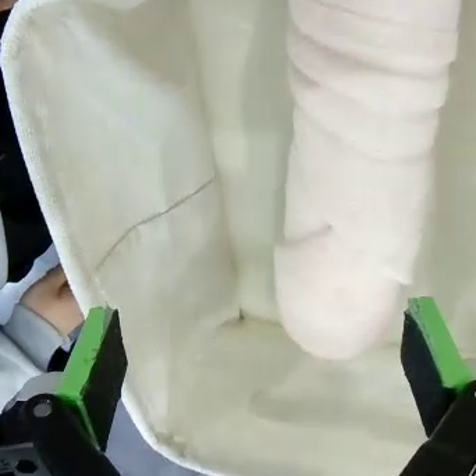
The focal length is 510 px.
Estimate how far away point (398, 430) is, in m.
0.285
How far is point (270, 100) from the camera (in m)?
0.287
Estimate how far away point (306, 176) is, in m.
0.235
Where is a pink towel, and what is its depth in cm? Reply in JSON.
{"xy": [372, 38], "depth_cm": 18.5}
